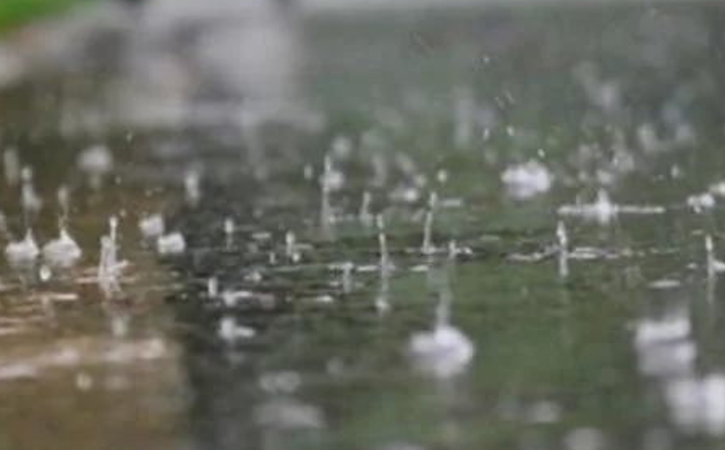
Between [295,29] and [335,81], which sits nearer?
[335,81]

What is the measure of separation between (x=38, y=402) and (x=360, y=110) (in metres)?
11.5

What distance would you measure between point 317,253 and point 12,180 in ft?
13.7

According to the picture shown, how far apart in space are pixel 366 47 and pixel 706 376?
2103cm

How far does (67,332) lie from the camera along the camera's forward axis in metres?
8.07

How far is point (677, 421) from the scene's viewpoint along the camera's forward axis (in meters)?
6.22

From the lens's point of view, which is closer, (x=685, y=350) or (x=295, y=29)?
(x=685, y=350)

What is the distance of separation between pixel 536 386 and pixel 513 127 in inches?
372

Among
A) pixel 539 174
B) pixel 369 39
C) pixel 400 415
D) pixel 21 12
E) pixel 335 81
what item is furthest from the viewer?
pixel 21 12

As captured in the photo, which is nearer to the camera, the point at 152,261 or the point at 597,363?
the point at 597,363

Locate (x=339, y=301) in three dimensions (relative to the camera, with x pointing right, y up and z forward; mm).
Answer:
(-57, -186, 8492)

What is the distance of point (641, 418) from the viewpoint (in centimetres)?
626

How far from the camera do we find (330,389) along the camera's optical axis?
22.6 ft

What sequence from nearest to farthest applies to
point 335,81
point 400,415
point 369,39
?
1. point 400,415
2. point 335,81
3. point 369,39

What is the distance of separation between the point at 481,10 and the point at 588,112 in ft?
64.3

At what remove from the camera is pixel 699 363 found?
23.0 ft

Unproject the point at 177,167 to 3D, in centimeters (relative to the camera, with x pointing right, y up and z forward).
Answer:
(-76, 24, 1446)

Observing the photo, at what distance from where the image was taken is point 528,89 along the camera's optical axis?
20.0 m

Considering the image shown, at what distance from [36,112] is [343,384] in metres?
12.9

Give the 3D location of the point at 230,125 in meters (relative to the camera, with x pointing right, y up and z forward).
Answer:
(-0.66, 0.50, 17.57)

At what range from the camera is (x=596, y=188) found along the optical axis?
12.0m

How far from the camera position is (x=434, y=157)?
14.3 m

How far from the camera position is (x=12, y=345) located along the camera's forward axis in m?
7.83
